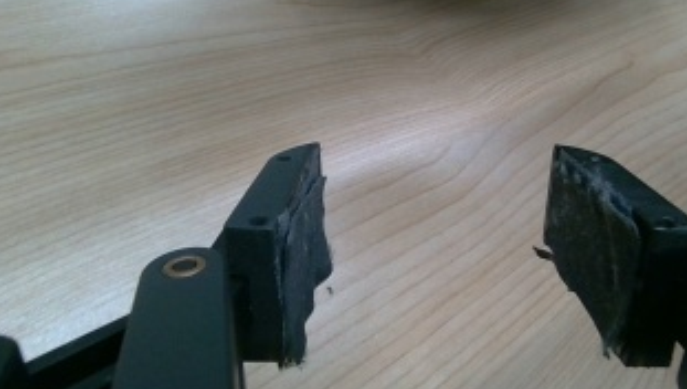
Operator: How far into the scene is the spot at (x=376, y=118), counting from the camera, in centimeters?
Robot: ~19.8 centimeters
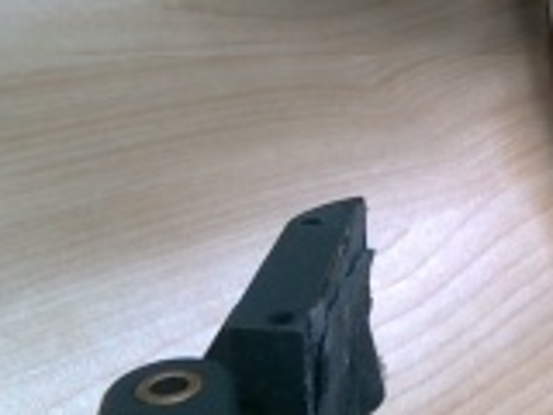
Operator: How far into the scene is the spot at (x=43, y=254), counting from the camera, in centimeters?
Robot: ~19.1 centimeters
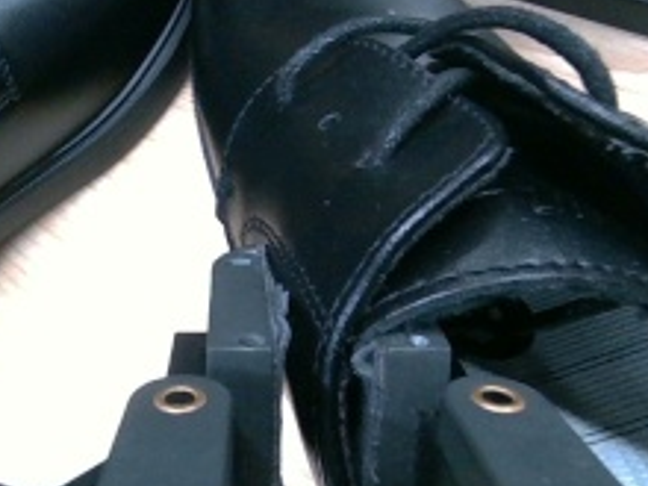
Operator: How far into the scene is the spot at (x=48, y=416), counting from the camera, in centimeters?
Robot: ~18.7 centimeters
